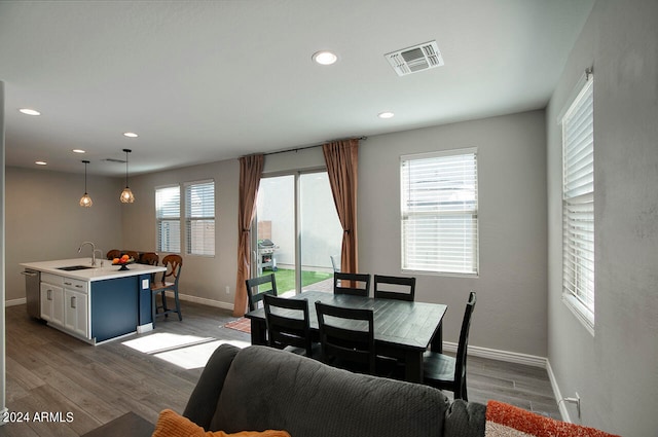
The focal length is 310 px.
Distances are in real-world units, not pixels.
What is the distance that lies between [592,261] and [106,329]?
512 centimetres

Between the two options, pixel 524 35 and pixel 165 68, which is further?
pixel 165 68

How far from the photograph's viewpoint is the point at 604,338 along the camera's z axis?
1555mm

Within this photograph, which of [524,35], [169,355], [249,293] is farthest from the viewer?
[169,355]

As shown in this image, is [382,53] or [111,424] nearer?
[111,424]

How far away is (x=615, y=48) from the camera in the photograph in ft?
4.60

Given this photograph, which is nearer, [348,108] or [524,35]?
[524,35]

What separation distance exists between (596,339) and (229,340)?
12.2 feet

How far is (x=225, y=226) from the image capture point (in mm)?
5684

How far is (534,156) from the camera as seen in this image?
3.24 meters

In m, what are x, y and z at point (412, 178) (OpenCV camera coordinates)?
(1.05, -0.50, 3.90)

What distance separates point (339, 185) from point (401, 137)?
102cm

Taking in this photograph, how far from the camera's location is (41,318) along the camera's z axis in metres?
4.75

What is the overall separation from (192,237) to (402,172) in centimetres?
444

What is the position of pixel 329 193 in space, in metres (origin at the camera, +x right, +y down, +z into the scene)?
(0.01, -0.36, 4.55)

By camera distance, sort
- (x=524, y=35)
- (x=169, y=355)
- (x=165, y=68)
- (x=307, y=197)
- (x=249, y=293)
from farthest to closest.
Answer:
1. (x=307, y=197)
2. (x=169, y=355)
3. (x=249, y=293)
4. (x=165, y=68)
5. (x=524, y=35)

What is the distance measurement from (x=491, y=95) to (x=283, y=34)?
2.00 metres

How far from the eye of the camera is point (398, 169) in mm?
3941

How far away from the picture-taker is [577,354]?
6.78ft

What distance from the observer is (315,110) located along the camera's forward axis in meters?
3.19

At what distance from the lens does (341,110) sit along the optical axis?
3.20 m

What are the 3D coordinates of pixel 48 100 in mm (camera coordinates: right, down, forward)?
(-2532, -1068, 2822)

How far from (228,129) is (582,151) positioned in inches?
135
